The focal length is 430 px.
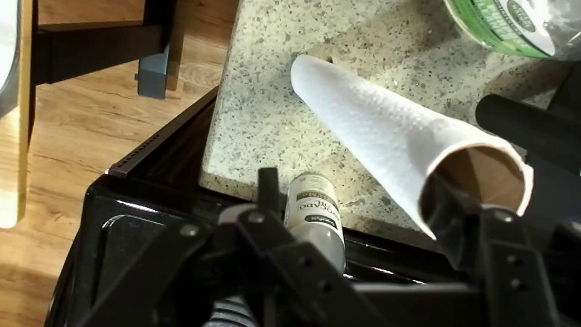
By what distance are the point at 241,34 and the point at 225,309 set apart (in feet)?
0.929

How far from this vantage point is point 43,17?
1.237 meters

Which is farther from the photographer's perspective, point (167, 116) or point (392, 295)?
point (167, 116)

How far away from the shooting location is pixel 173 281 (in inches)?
3.78

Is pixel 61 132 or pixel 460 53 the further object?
pixel 61 132

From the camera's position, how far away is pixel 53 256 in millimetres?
1532

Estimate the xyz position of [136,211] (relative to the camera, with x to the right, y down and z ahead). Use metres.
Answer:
(-0.155, 0.048, 0.427)

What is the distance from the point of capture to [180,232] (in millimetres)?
114

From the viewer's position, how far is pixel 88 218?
428 mm

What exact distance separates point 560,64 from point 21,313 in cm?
188.0

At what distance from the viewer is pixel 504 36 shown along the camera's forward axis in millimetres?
341

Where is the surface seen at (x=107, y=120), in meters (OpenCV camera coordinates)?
(-0.587, -0.138, 1.355)

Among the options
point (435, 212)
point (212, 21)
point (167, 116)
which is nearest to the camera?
point (435, 212)

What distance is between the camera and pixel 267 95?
0.441 meters

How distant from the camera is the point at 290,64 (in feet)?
1.410

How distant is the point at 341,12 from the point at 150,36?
0.772m

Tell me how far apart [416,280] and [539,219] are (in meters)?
0.129
